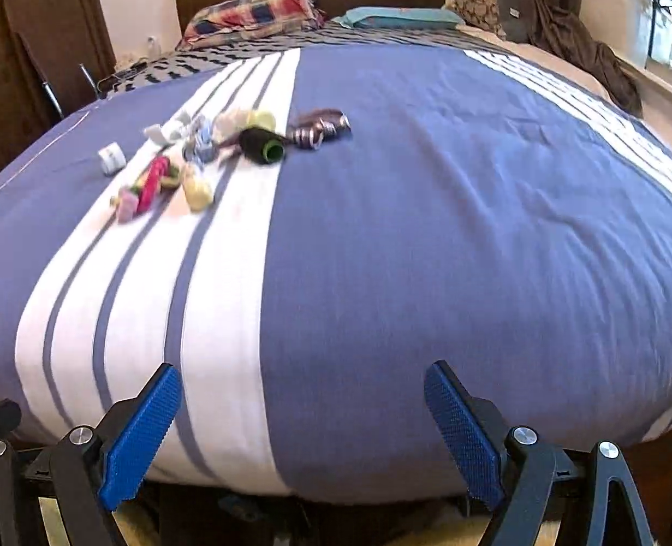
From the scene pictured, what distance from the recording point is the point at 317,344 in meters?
0.156

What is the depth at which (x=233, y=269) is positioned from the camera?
0.186 metres

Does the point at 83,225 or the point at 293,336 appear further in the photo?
the point at 83,225

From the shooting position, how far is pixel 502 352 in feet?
0.485

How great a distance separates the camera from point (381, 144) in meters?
0.278

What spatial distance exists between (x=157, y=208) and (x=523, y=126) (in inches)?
16.06

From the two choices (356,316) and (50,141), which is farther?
(50,141)

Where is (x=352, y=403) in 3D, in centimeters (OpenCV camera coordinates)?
(0.9, 6.0, 14.7)

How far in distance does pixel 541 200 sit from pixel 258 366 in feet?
0.750

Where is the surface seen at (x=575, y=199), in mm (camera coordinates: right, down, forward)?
(200, -60, 222)

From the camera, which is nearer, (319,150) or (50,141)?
(319,150)

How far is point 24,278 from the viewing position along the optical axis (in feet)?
0.668

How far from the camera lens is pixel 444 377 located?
0.101 m

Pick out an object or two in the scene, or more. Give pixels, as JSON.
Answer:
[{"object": "dark bin", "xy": [257, 536]}]

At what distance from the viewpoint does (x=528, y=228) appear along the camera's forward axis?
0.639 feet

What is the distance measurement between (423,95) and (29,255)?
0.505 meters

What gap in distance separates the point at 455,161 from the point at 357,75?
352 mm

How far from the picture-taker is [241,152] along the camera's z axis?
30.2 centimetres
